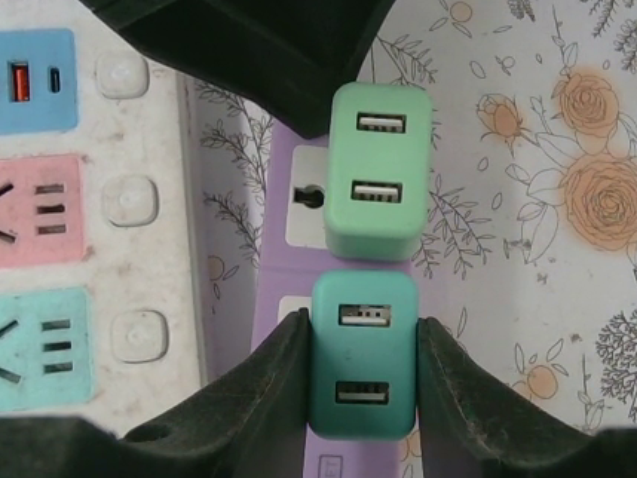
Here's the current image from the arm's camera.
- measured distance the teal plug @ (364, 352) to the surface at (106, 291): 3.5 inches
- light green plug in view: YES
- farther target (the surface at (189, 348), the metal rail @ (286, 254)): no metal rail in view
